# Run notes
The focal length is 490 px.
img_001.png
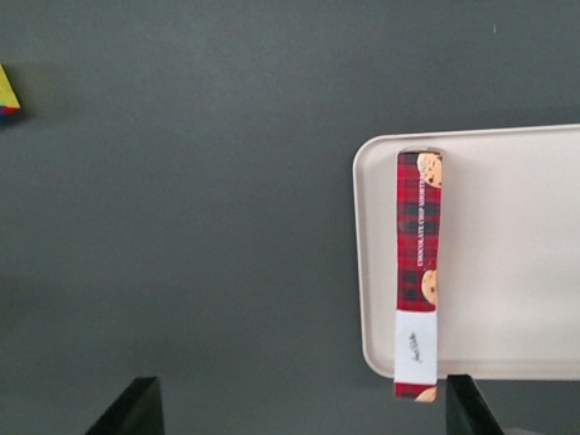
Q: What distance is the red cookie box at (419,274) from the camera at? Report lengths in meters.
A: 0.424 m
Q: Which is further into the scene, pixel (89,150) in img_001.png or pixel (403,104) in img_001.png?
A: pixel (89,150) in img_001.png
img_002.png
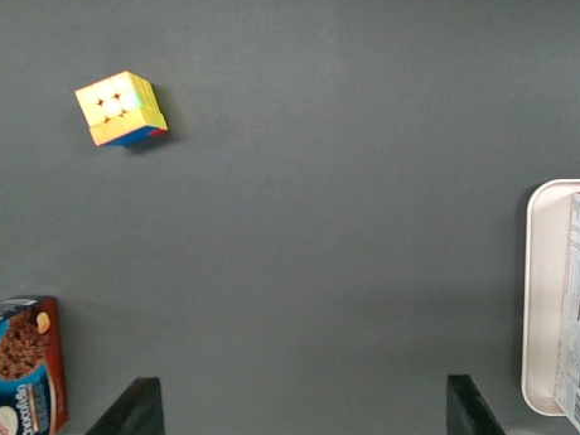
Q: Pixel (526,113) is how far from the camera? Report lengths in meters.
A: 0.497 m
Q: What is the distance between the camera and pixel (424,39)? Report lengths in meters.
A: 0.502 m
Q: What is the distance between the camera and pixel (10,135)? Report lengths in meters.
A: 0.567 m
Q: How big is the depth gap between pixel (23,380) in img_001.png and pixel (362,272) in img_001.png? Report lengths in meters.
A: 0.142 m
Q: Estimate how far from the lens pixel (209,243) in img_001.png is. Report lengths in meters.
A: 0.565 m
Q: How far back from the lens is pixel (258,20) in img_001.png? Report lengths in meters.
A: 0.514 m
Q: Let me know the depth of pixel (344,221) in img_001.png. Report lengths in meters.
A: 0.523 m
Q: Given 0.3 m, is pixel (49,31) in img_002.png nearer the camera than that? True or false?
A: false
